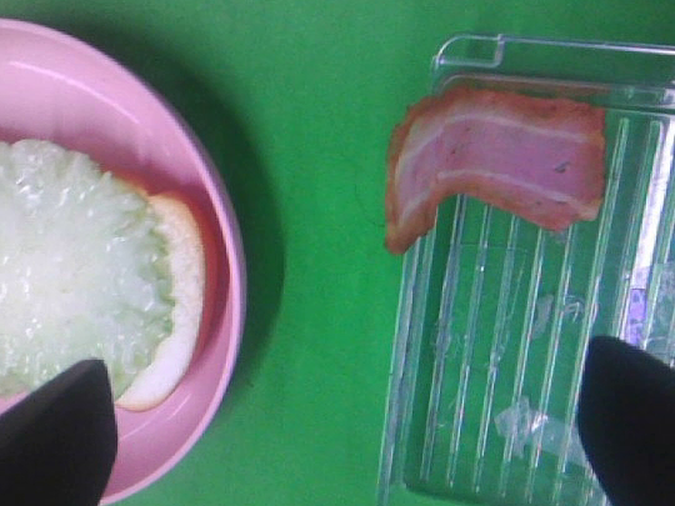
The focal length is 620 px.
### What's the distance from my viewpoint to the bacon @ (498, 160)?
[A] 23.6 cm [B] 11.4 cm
A

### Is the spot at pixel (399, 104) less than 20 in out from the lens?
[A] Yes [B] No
A

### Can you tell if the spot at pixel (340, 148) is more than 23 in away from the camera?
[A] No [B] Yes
A

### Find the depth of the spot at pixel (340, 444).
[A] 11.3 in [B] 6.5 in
A

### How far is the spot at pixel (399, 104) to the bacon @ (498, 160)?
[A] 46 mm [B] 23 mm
A

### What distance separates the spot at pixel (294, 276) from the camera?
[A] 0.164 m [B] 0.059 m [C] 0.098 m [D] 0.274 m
D

